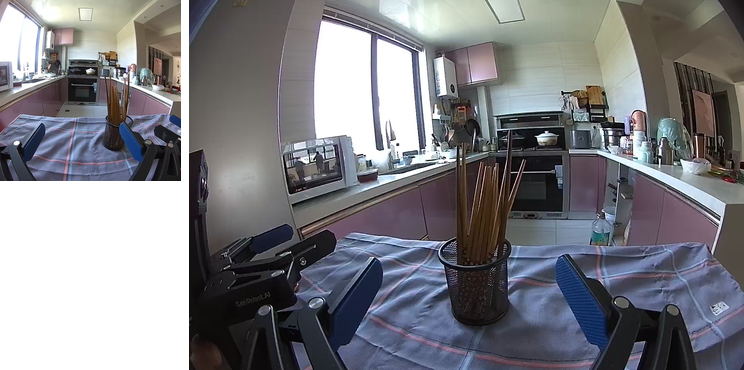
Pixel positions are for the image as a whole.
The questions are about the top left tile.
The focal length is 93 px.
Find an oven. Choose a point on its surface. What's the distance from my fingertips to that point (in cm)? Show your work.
Where the fingertips would meet: at (82, 121), depth: about 13.1 cm
Oven: at (83, 90), depth: about 245.2 cm
Forward = object depth - fingertip depth = 245.2 - 13.1 = 232.1 cm
Right of the fingertips: about 2.7 cm
Down from the fingertips: about -21.7 cm
Distance = sqrt(forward^2 + right^2 + down^2) = sqrt(232.1^2 + 2.7^2 + (-21.7)^2) = 233.1 cm
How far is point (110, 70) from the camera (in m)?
2.68
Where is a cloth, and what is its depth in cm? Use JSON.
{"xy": [75, 144], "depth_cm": 28.1}
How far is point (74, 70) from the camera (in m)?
2.43
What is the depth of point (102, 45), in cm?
258.4
